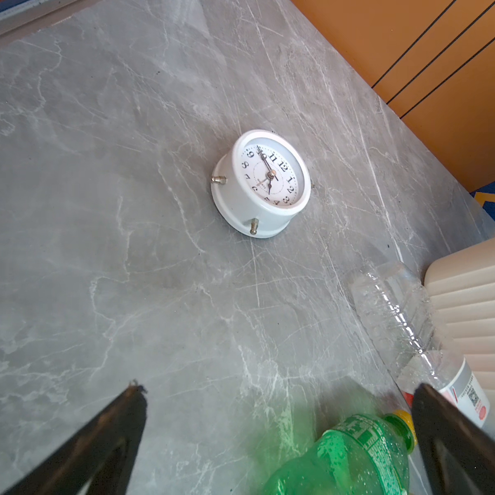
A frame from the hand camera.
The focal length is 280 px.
1. If the arm must stay on the far side of the green bottle @ x=357, y=459 from the white alarm clock, which side of the green bottle @ x=357, y=459 should it be on, left or right?
right
2. If I'm facing the camera, should I look to my left or right of the white alarm clock to find the green bottle @ x=357, y=459?
left
3. If y grows downward from the top of the photo, does the white alarm clock have a smaller y than the green bottle @ x=357, y=459?
yes
